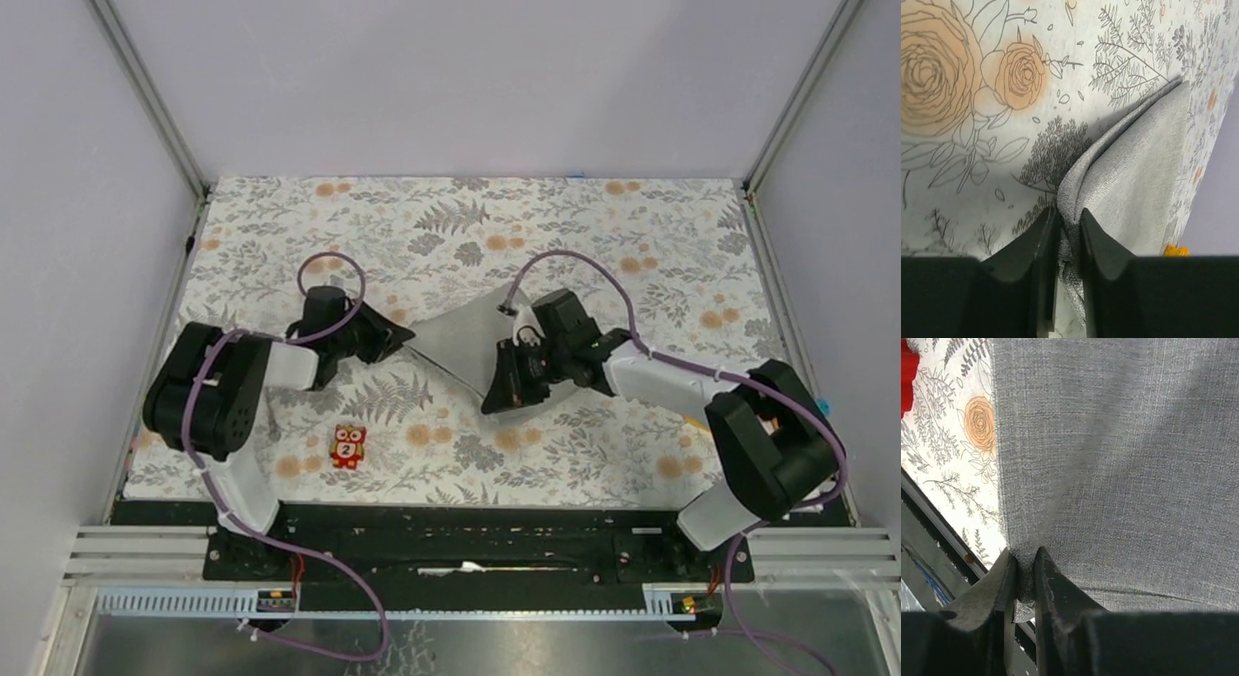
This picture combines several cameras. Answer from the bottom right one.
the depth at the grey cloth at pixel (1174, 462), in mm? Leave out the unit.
164
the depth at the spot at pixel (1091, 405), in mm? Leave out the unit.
149
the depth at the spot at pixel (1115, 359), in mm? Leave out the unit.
153
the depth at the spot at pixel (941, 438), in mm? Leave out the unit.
273
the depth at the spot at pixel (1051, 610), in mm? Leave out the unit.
77
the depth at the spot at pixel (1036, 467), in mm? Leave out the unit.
136
